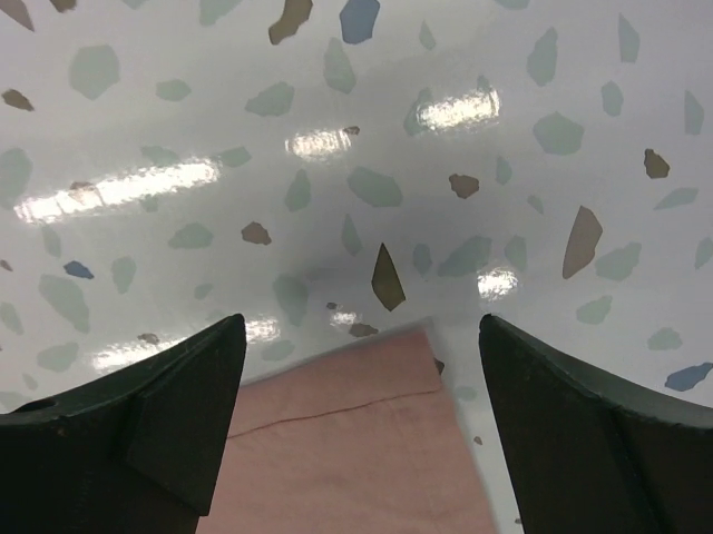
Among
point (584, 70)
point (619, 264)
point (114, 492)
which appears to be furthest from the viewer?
point (619, 264)

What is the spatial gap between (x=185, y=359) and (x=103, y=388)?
2.0cm

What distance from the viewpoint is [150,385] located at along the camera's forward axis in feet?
0.283

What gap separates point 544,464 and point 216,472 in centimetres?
8.6

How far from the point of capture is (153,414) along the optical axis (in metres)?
0.085

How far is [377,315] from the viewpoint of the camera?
6.87 inches

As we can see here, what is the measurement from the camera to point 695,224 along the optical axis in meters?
0.161

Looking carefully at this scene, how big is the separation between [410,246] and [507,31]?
3.08 inches

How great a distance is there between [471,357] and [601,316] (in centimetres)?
5.3

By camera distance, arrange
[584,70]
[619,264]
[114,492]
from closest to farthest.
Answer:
[114,492] → [584,70] → [619,264]

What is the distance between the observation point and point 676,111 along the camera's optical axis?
148 millimetres

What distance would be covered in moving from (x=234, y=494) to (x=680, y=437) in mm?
200

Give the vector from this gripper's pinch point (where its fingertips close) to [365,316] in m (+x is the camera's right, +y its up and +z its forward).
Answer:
(0.002, 0.001, 0.025)

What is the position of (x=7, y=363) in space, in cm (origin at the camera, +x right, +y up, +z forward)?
(-15.2, -3.8, 18.4)

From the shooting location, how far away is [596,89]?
146 millimetres

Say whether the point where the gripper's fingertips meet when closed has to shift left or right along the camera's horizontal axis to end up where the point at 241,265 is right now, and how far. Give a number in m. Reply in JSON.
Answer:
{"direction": "left", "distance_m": 0.046}

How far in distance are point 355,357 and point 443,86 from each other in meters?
0.108

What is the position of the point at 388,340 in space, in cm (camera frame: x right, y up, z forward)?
(0.9, -2.7, 17.8)

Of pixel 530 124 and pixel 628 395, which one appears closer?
pixel 628 395

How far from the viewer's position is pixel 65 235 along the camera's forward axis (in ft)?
0.543

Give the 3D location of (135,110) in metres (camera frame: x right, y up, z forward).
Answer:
(-0.080, 0.057, 0.150)

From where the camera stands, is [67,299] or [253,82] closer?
[253,82]

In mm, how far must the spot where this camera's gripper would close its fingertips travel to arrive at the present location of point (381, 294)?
25

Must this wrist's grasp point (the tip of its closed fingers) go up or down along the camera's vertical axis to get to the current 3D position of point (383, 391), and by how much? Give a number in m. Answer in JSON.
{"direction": "down", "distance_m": 0.032}

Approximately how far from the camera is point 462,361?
0.593 ft

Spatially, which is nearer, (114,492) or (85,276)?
(114,492)

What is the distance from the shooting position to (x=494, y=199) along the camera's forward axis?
15.9 centimetres
